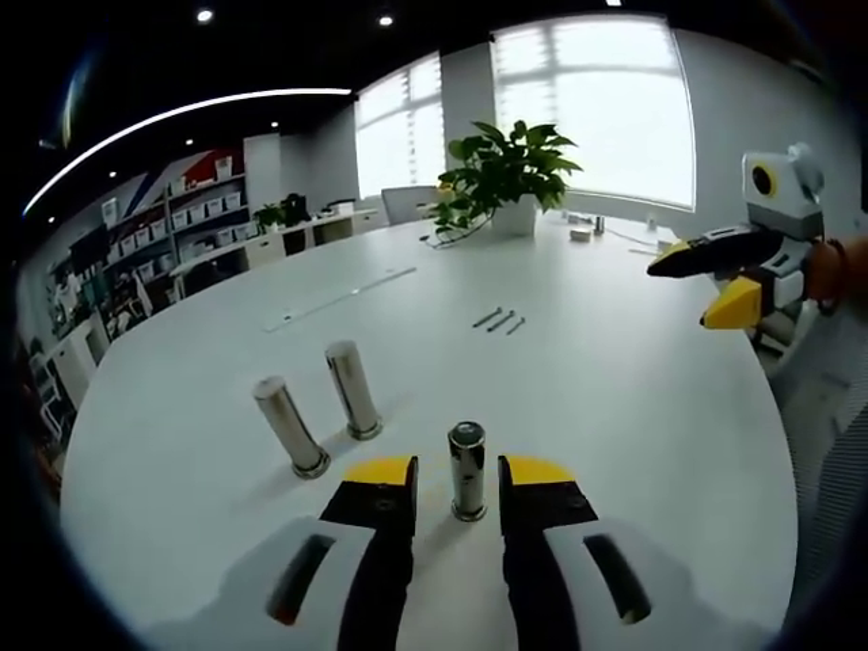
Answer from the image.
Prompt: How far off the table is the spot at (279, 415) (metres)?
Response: 0.051

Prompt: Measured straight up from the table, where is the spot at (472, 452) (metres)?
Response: 0.060

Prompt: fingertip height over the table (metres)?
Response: 0.040

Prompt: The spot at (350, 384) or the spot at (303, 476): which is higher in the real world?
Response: spot at (350, 384)

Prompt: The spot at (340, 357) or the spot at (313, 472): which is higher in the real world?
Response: spot at (340, 357)

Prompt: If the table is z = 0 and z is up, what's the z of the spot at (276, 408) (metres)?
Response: 0.056

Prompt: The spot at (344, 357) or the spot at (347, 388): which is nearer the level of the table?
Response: spot at (347, 388)

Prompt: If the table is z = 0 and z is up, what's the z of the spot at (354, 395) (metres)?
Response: 0.037

